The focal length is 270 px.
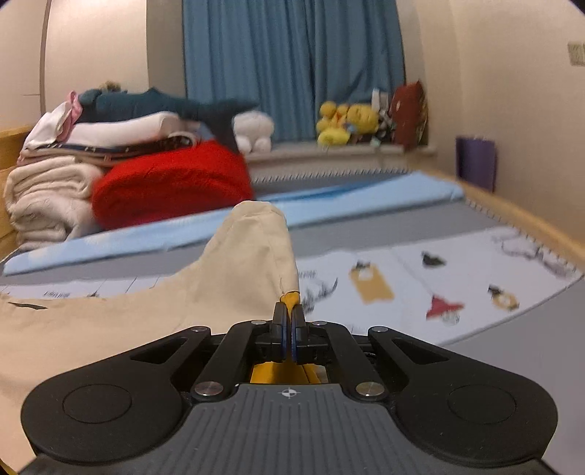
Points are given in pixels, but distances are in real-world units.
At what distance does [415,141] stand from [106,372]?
4.973 ft

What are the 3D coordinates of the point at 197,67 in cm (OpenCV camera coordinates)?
(-67.7, -130.1, 160.5)

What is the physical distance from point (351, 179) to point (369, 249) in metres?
0.69

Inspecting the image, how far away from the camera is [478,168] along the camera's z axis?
103.4cm

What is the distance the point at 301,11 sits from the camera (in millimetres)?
1462

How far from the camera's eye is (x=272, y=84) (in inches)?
68.01

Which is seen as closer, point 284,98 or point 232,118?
point 232,118

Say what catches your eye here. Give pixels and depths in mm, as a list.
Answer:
- blue curtain [293, 62]: 1659 mm

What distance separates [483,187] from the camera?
1054mm

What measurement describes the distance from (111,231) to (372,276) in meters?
0.82

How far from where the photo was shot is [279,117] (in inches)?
71.80

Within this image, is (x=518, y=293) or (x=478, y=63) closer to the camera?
(x=518, y=293)

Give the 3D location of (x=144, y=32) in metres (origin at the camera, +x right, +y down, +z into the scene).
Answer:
(-0.768, -1.119, 0.948)

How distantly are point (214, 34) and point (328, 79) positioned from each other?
3.072ft

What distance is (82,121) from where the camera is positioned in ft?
2.71

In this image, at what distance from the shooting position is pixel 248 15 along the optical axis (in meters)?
1.46

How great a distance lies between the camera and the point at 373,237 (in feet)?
2.18

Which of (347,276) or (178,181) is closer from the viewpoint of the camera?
(347,276)
